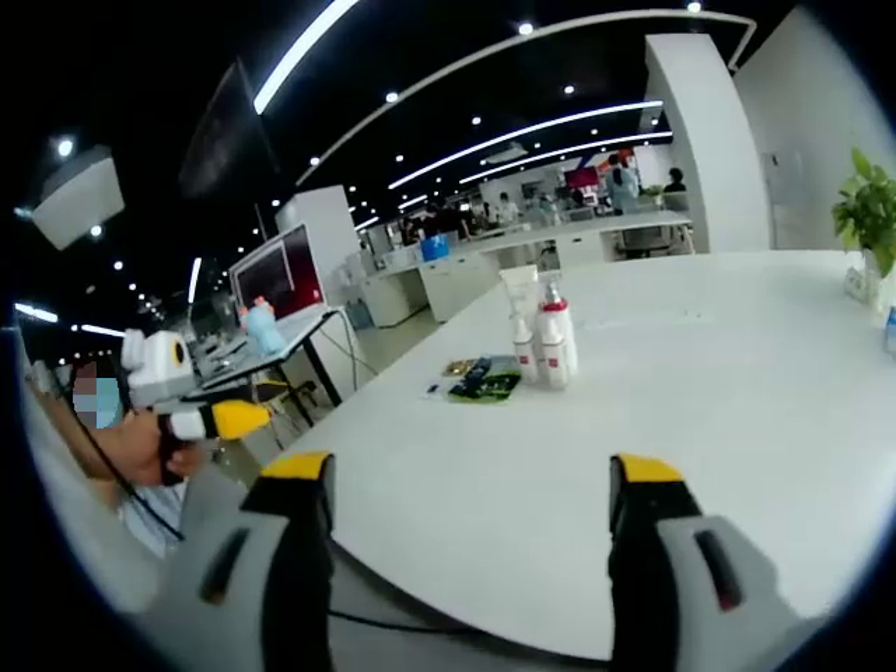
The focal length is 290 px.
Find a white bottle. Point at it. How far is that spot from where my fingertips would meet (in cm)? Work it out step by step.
Where the fingertips would meet: pixel (492, 447), depth ≈ 12.8 cm
White bottle: pixel (524, 342), depth ≈ 43.7 cm
Forward = object depth - fingertip depth = 43.7 - 12.8 = 30.9 cm
Right of the fingertips ≈ 7.3 cm
Down from the fingertips ≈ -3.3 cm
Straight-line distance = √(forward² + right² + down²) = √(30.9² + 7.3² + (-3.3)²) = 31.9 cm
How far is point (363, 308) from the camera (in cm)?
418.7
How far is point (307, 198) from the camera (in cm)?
386.0
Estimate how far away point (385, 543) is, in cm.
24.5
